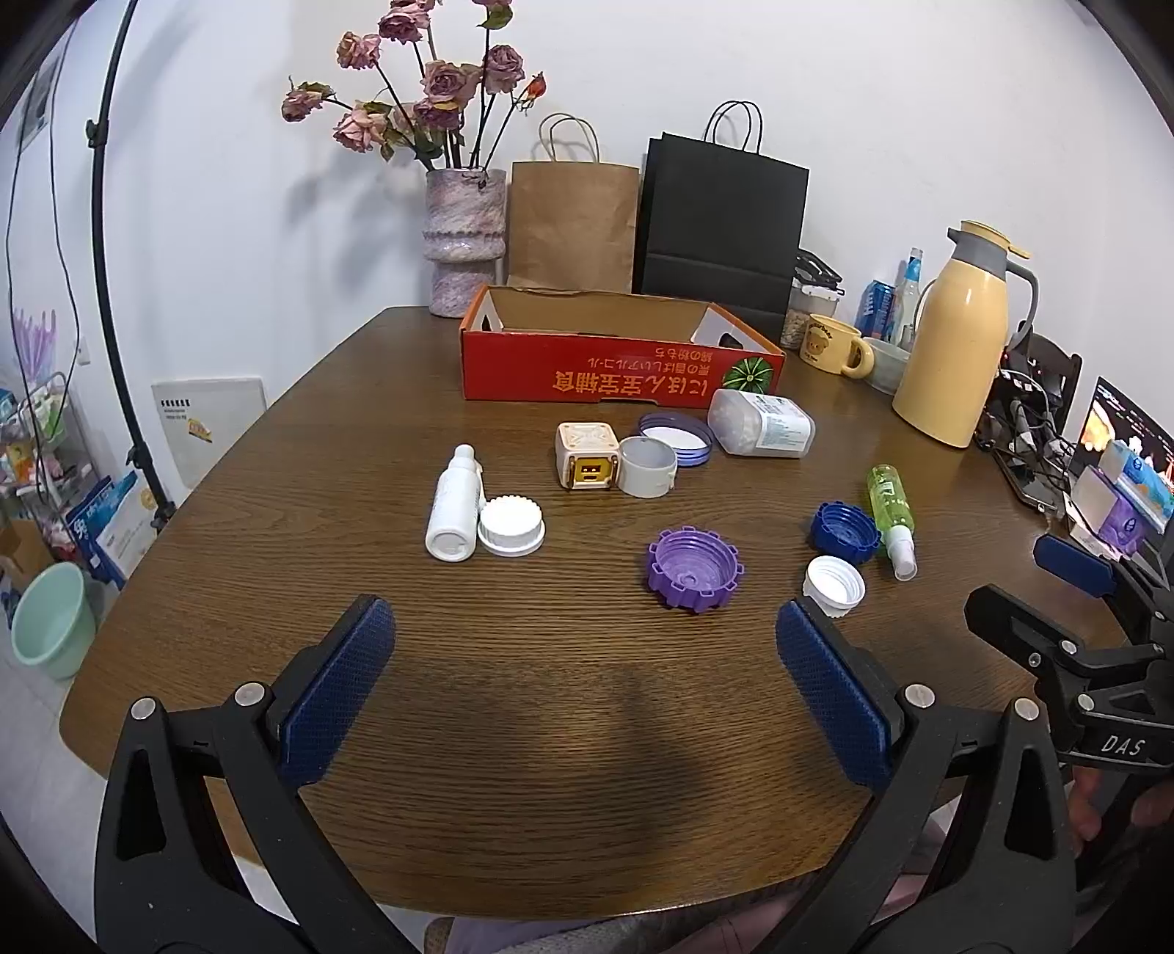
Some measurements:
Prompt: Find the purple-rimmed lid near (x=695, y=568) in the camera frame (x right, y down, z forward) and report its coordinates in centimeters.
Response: (6.4, 5.9, 24.8)

